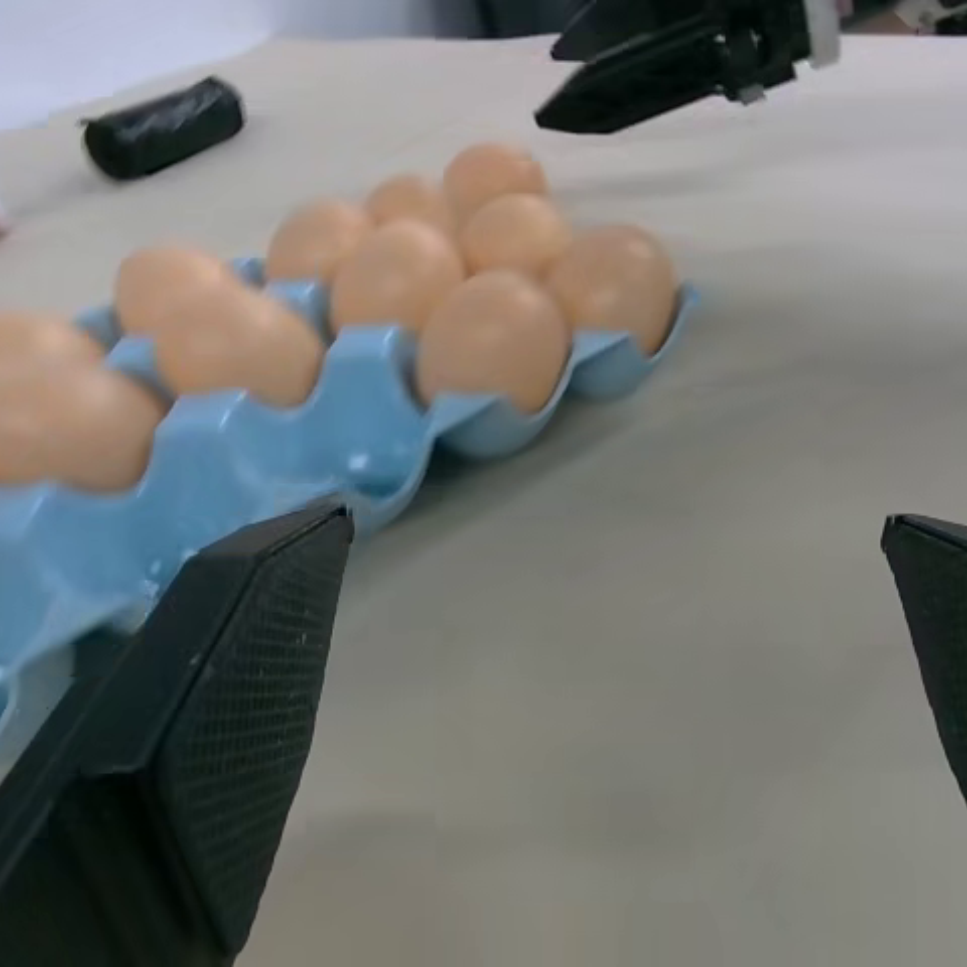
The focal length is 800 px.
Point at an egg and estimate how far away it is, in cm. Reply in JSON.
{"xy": [494, 337], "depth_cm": 21.2}
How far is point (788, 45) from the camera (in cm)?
27.3
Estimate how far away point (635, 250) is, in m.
0.24
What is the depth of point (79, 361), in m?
0.20
